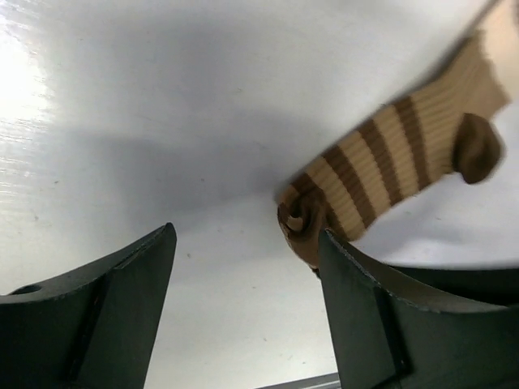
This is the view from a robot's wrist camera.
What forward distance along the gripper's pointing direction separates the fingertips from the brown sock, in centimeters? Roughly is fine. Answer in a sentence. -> The forward distance from the fingertips along the tool axis to the brown sock is 8 cm.
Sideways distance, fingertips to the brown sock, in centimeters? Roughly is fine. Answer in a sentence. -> Measured sideways from the fingers, the position of the brown sock is 12 cm right.
